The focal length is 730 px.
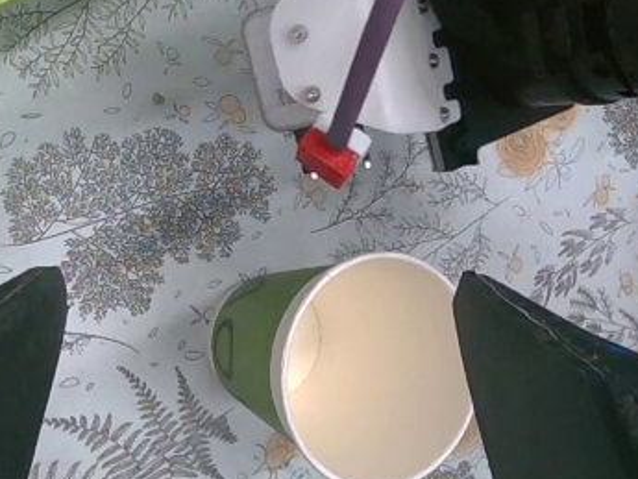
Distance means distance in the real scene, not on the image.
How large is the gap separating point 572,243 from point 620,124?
3.70 inches

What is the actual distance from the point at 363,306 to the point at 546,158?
198 millimetres

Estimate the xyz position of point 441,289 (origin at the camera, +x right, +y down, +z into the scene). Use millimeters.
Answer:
(47, 19, 291)

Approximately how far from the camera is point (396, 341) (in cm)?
32.8

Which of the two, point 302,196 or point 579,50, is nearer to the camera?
point 579,50

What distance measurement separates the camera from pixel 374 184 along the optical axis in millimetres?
404

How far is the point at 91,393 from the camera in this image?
32.7 centimetres

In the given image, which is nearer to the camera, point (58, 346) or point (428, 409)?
point (58, 346)

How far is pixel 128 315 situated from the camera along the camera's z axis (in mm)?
336

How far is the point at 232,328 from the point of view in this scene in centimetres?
32.6

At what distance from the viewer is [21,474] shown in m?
0.12

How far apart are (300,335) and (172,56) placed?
154 millimetres

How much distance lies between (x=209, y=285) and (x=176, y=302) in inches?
0.74

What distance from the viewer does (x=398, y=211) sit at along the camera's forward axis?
412 mm

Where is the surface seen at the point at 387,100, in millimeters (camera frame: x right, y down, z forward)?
(22, -45, 235)

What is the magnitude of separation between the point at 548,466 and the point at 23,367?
86mm

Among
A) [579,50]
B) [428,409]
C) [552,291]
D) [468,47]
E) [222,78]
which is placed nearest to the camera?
[579,50]

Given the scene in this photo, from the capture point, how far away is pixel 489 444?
0.13 metres

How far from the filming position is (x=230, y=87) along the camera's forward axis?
36.2cm

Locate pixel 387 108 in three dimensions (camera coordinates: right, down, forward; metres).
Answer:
(0.022, -0.042, 0.235)

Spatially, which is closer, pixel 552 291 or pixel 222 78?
pixel 222 78

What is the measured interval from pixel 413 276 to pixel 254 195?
0.11 metres

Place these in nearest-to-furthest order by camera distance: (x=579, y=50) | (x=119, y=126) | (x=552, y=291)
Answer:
1. (x=579, y=50)
2. (x=119, y=126)
3. (x=552, y=291)
